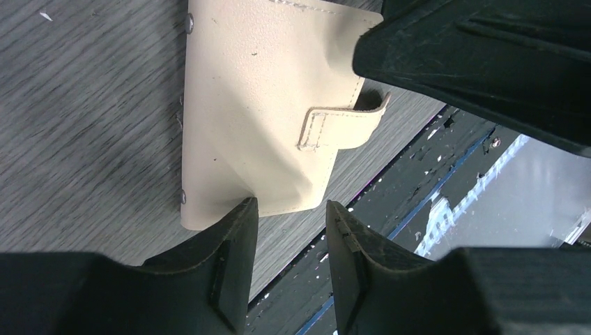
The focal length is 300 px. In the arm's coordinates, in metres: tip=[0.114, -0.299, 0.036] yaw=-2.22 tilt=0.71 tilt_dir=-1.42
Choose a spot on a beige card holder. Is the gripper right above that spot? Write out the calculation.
Beige card holder: at (274, 84)
Where the gripper would land: (282, 199)
Gap right in the image ~ -0.010 m
Gap up in the image ~ 0.059 m
Image right, in the arm's axes = (cos(yaw), sin(yaw)) = (cos(-2.22), sin(-2.22)) = (-0.605, -0.797)
Image up, in the arm's axes = (-sin(yaw), cos(yaw)) = (0.797, -0.605)
Move = gap right * image right + gap up * image up = -0.010 * (-0.605, -0.797) + 0.059 * (0.797, -0.605) = (0.053, -0.028) m
Goal = tip + move = (0.114, -0.299) + (0.053, -0.028) = (0.167, -0.327) m
Distance to move = sqrt(0.053**2 + (-0.028)**2) = 0.060 m
Lined up (within 0.02 m)? 0.060 >= 0.02, so no
